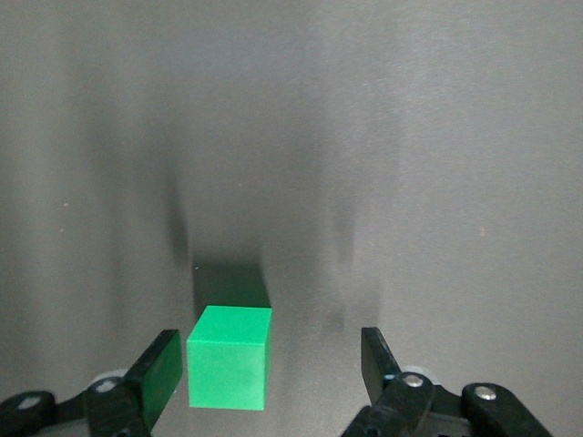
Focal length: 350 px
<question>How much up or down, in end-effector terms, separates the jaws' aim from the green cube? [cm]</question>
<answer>Up by 1.2cm</answer>
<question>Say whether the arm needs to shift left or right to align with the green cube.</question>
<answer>Left</answer>
